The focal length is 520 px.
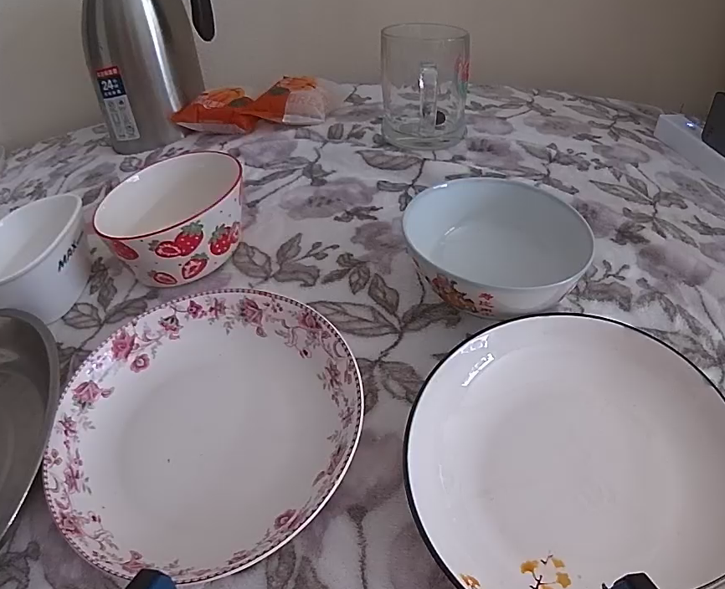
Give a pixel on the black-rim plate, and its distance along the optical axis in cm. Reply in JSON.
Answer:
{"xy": [580, 470], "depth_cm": 23.1}

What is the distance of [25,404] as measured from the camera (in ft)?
0.969

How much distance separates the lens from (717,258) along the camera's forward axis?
35.5cm

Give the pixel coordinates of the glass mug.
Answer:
(425, 85)

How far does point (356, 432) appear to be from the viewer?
0.748 feet

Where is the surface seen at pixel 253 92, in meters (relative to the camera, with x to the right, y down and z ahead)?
(-0.123, -0.237, 0.553)

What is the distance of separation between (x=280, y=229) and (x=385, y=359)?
0.158 meters

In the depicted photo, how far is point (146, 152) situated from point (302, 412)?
43.3cm

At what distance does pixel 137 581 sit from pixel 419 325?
9.66 inches

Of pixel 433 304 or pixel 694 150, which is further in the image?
pixel 694 150

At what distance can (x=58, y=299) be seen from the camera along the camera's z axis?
34.7 cm

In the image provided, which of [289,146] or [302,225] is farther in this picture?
[289,146]

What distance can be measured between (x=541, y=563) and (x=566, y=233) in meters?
0.202

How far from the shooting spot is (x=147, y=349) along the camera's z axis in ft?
0.991

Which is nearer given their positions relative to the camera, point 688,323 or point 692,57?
point 688,323

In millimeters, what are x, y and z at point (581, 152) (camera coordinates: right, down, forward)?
(215, -154, 479)

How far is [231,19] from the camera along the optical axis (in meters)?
0.599

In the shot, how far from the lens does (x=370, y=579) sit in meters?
0.202

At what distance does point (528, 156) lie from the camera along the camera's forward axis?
18.34 inches
